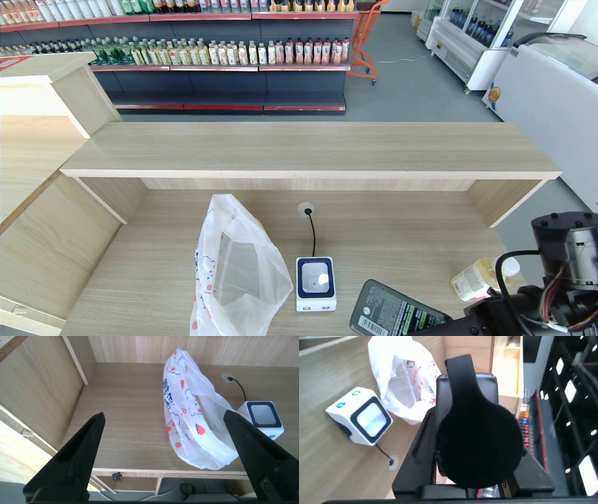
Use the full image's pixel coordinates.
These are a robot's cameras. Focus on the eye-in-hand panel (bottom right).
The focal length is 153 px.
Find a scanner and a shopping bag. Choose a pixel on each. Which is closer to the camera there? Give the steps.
Scanner: at (362, 421), depth ≈ 34.4 cm
Shopping bag: at (407, 388), depth ≈ 58.2 cm
Compare the depths: 34.4 < 58.2
Answer: scanner
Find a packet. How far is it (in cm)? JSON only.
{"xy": [422, 380], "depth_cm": 53.3}
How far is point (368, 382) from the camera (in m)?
0.41
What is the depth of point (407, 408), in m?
0.57
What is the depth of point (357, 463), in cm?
43.4
